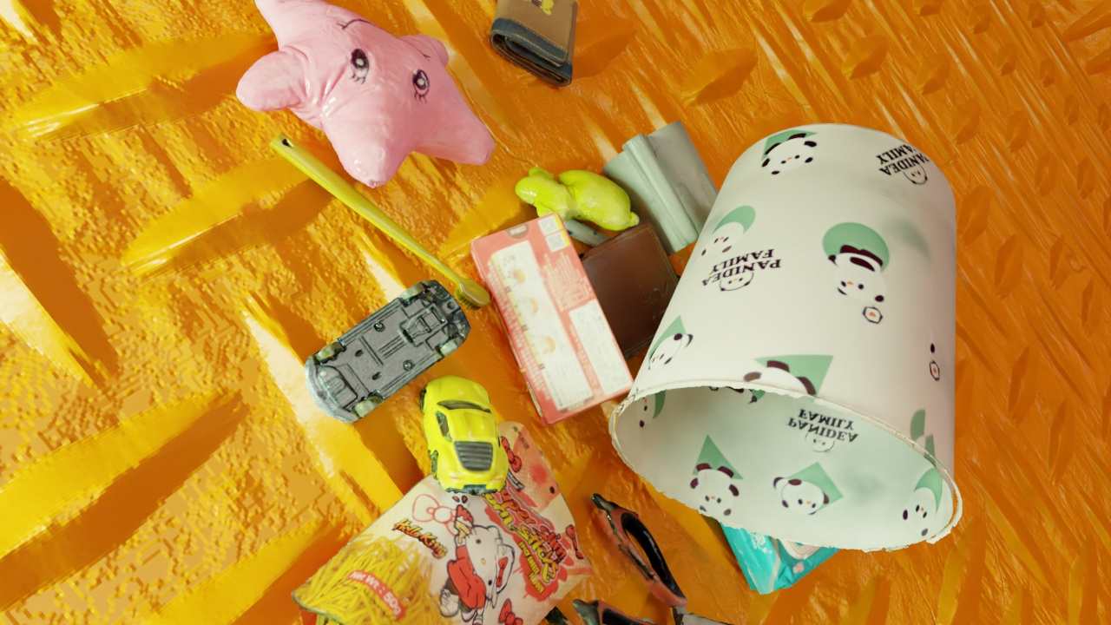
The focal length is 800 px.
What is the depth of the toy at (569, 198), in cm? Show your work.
Opposite edges: (515, 190), (638, 216)
True size ≈ 10.9 cm
Size in pixels = √((638 - 515)² + (216 - 190)²) = 126 px
Distance from the camera = focal length × true size / size in pixels = 800 × 10.9 / 126 = 69.2 cm
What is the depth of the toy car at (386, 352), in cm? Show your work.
Opposite edges: (315, 402), (457, 300)
True size ≈ 11.8 cm
Size in pixels = √((457 - 315)² + (402 - 300)²) = 175 px
Distance from the camera = focal length × true size / size in pixels = 800 × 11.8 / 175 = 53.9 cm
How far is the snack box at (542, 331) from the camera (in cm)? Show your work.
Opposite edges: (515, 225), (591, 407)
True size ≈ 15.2 cm
Size in pixels = √((591 - 515)² + (407 - 225)²) = 197 px
Distance from the camera = focal length × true size / size in pixels = 800 × 15.2 / 197 = 61.7 cm
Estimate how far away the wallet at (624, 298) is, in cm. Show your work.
Opposite edges: (594, 246), (645, 350)
True size ≈ 9.8 cm
Size in pixels = √((645 - 594)² + (350 - 246)²) = 116 px
Distance from the camera = focal length × true size / size in pixels = 800 × 9.8 / 116 = 67.6 cm
